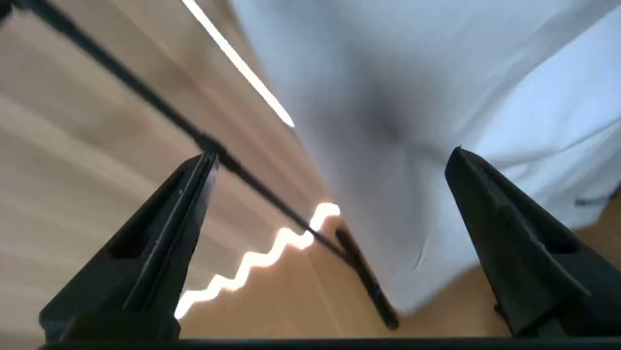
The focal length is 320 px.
Depth reading at the spot at [254, 268]? No need to be exact. Tell me briefly. Answer: Roughly 1226 mm from the viewpoint.
Could you tell me how far apart the spot at [198, 298] and the spot at [204, 266] really are? No need to be exact. Tell me briefly. Answer: 252 mm or so.
Range to the spot at [164, 173]? No need to be exact. Tell me briefly. Answer: Its depth is about 738 mm.
Along the viewing direction, how far away is the spot at [202, 55]? No need to be exact. Tell me briefly. Answer: It's roughly 576 mm from the lens.
Find the depth of the spot at [59, 89]. No need to be exact. Tell me briefly. Answer: Somewhere near 533 mm.
distance camera the spot at [204, 266]
No need to be exact. Tell me briefly. Answer: The spot at [204, 266] sits about 1080 mm away.
